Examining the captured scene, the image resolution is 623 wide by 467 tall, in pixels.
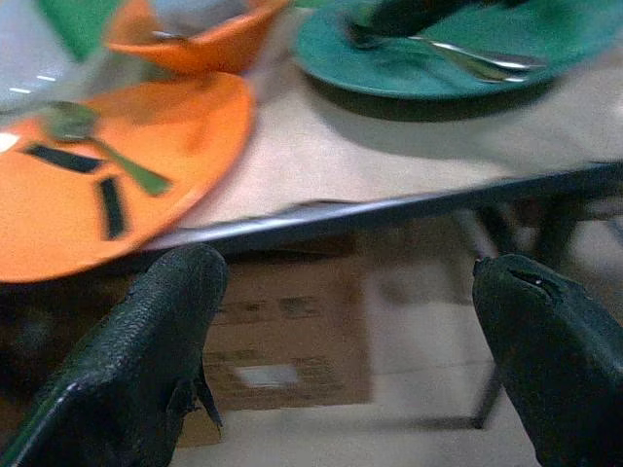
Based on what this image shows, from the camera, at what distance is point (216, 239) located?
234mm

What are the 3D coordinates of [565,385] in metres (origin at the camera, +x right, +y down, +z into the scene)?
(0.042, 0.026, 0.067)

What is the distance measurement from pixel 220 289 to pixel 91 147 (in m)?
0.28

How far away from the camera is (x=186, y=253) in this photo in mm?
88

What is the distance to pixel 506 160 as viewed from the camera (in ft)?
0.74

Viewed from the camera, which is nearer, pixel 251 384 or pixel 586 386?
pixel 586 386

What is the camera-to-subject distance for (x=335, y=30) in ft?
1.07

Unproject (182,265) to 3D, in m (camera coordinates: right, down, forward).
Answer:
(-0.027, 0.007, 0.082)

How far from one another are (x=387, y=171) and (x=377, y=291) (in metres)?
0.68

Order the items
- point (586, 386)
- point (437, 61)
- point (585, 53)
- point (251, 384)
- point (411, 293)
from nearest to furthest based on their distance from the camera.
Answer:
point (586, 386) < point (585, 53) < point (437, 61) < point (251, 384) < point (411, 293)

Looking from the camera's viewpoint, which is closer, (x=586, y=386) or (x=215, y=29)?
(x=586, y=386)

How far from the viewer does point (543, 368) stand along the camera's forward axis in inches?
2.82

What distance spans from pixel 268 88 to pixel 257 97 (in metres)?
0.01

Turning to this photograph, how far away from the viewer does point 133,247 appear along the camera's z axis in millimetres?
230

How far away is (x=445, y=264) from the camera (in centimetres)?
88.6

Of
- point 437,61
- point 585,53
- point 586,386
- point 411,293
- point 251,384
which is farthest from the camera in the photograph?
point 411,293

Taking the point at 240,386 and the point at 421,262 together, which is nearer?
the point at 240,386

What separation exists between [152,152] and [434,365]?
718mm

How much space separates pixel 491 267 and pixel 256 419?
0.84m

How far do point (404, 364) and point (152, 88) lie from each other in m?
0.70

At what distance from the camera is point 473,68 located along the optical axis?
27.4 cm

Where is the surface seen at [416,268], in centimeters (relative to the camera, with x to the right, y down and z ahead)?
(22.9, 8.0, 89.7)

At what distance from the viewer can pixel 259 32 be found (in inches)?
12.73
